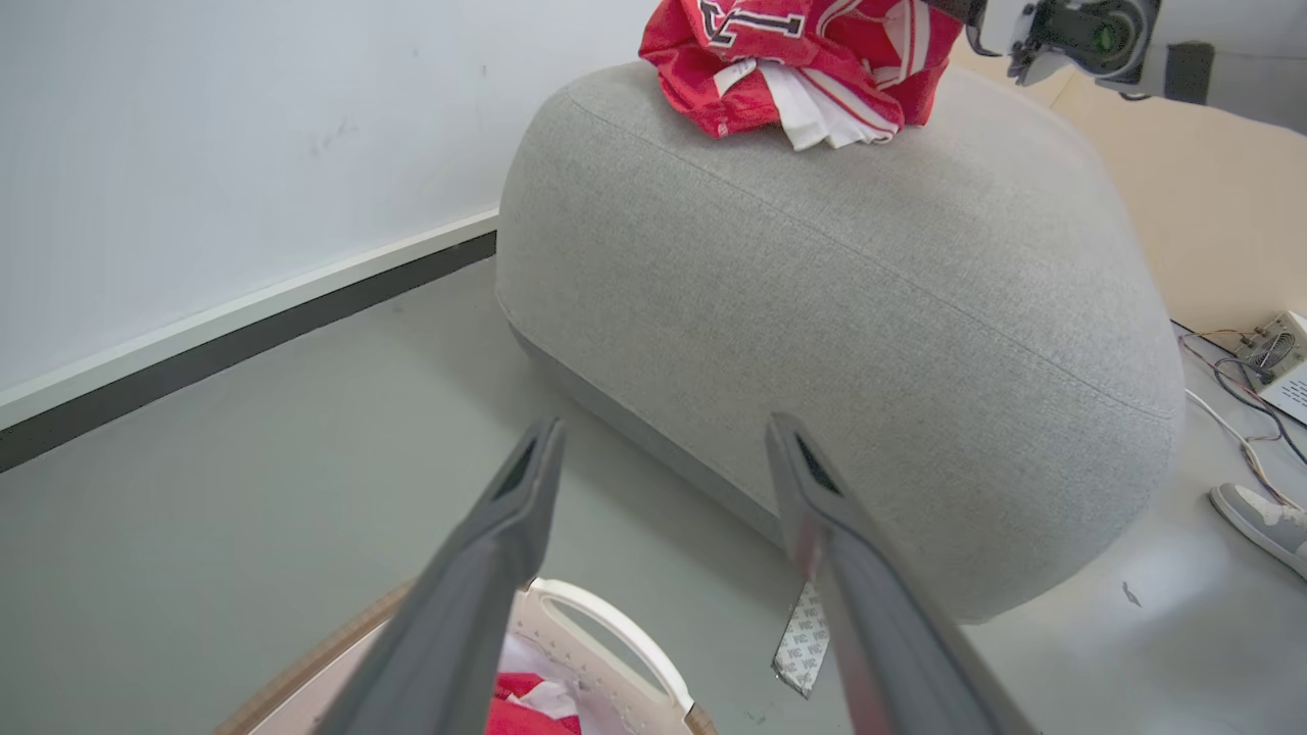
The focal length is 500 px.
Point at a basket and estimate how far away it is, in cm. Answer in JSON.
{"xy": [583, 656], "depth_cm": 30.2}
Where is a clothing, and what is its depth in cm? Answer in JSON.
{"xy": [810, 64], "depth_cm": 34.8}
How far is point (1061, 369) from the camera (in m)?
0.295
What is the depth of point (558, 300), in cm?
44.1
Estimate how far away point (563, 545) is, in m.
0.472
